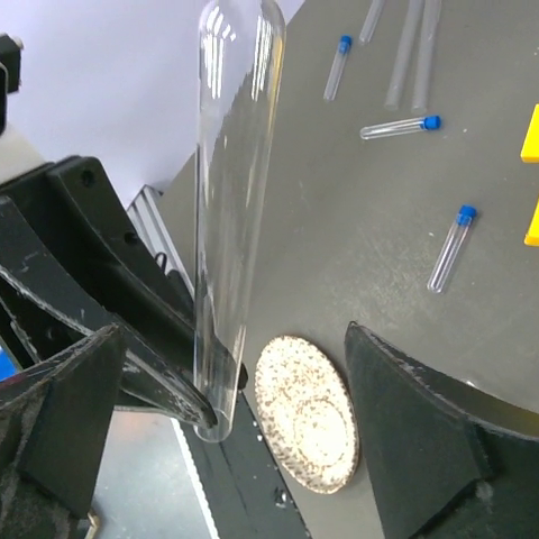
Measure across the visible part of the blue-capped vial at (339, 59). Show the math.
Real size ≈ 8.4 cm
Endpoints: (328, 100), (347, 35)
Size in pixels = √((347 - 328)² + (100 - 35)²) = 68 px
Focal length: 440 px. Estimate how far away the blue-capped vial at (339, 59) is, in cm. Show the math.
Depth = focal length × real size / size in pixels = 440 × 8.4 / 68 = 54.4 cm
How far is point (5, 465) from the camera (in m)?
0.072
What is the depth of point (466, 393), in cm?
8.8
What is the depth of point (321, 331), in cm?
48.6
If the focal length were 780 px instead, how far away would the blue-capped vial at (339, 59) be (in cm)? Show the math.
Depth = focal length × real size / size in pixels = 780 × 8.4 / 68 = 96.4 cm
